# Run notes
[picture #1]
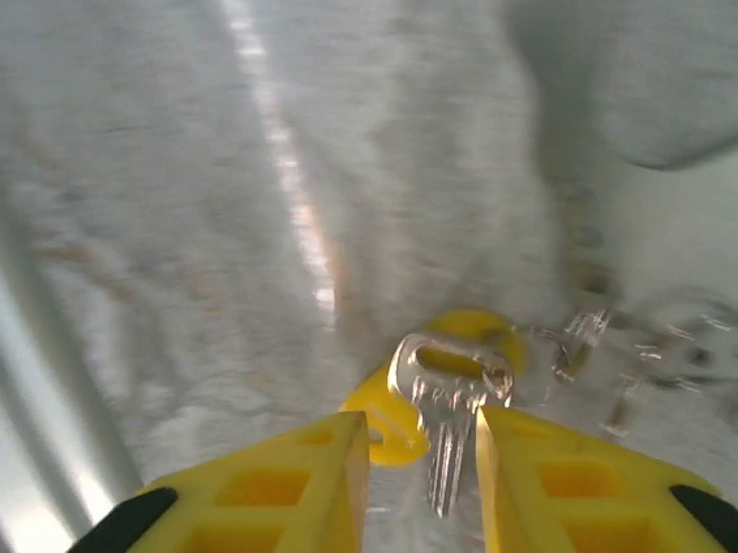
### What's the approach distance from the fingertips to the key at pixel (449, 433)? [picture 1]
0.6 inches.

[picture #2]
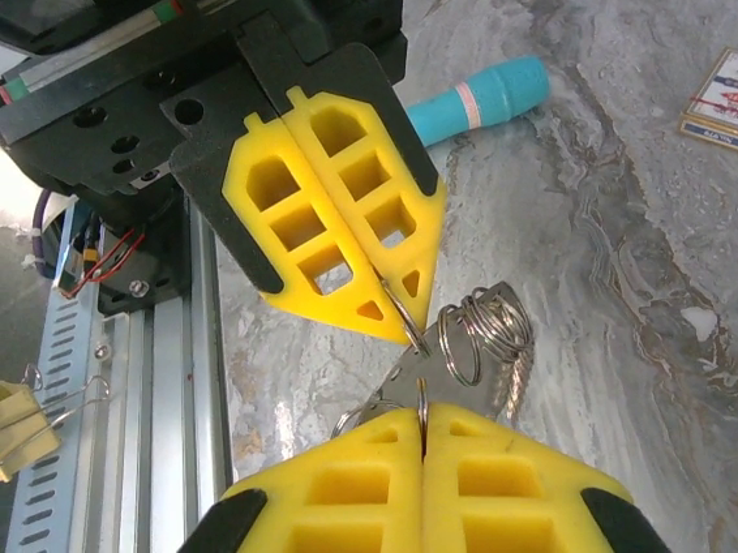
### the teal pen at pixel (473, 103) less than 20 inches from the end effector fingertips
Yes.

